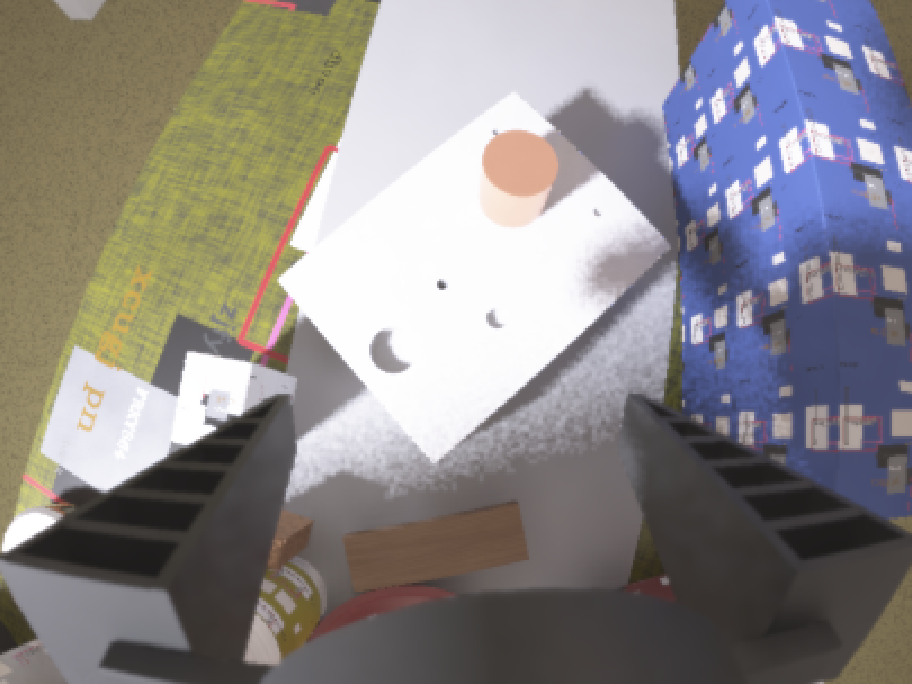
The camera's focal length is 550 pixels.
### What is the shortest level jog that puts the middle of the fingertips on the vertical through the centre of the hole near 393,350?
4.2 cm

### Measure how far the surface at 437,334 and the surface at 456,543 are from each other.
11.5 cm

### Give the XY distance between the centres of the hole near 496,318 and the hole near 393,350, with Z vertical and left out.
4.7 cm

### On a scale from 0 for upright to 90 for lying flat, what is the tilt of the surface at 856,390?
90 degrees

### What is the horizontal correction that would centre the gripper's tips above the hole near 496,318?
5.0 cm

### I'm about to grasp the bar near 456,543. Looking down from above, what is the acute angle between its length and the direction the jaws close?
12 degrees

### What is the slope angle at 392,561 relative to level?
0 degrees

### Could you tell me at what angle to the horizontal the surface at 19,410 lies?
0 degrees

